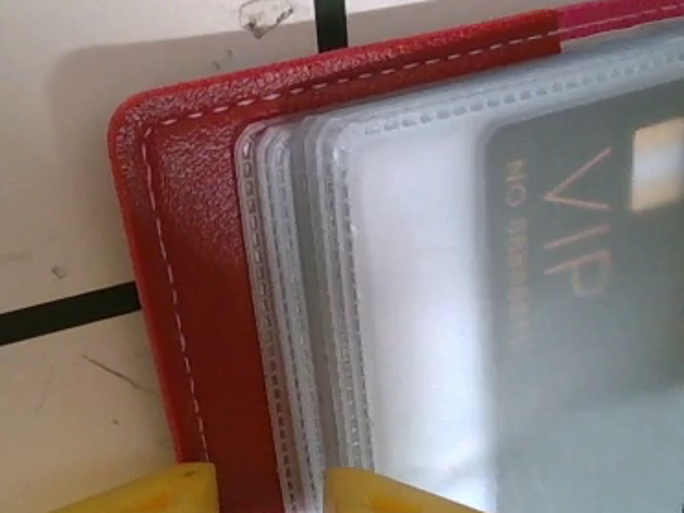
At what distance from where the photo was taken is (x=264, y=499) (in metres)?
0.10

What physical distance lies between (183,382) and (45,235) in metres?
0.02

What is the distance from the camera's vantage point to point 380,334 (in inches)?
3.46

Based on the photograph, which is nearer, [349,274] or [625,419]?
[349,274]

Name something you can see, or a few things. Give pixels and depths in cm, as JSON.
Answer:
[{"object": "dark credit card", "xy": [596, 323], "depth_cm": 10.0}]

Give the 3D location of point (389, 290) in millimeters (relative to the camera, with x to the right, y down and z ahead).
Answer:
(5, 4, 86)

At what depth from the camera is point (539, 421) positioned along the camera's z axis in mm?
102

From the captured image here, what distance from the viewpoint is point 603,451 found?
10.9 cm

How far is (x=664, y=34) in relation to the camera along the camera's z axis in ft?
0.32

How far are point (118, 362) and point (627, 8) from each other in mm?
80

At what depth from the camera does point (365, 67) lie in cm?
8.6

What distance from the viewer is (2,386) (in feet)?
0.27

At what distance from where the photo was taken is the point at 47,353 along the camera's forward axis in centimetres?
8.3

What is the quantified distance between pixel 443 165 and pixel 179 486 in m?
0.05

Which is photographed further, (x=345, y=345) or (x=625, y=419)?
(x=625, y=419)

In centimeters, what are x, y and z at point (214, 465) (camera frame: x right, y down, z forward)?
(-1.5, 2.5, 8.8)

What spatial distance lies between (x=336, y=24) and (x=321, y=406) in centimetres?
4.6

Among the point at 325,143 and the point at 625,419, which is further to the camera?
the point at 625,419
